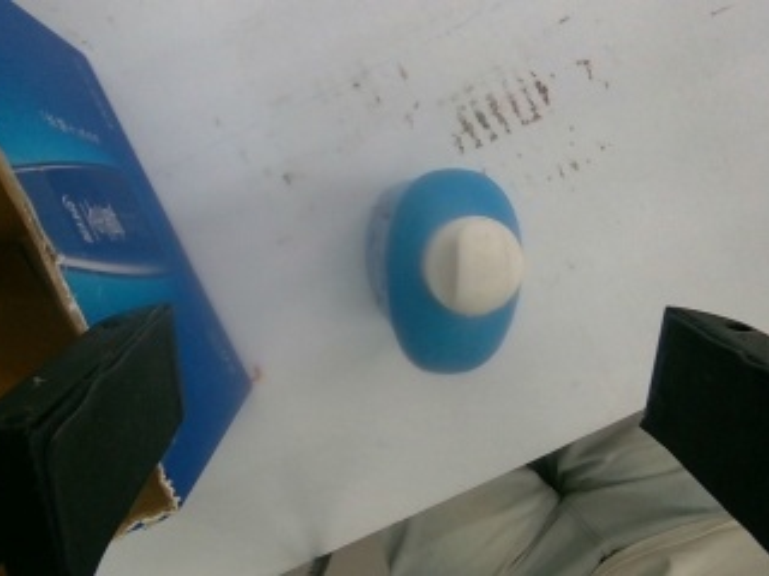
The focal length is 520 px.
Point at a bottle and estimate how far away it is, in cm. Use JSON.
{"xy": [443, 229], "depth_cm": 17.3}
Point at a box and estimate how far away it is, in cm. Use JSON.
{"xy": [15, 246], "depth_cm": 33.7}
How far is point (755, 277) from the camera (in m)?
0.372
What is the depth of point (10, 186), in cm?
18.6
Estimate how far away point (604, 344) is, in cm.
37.3
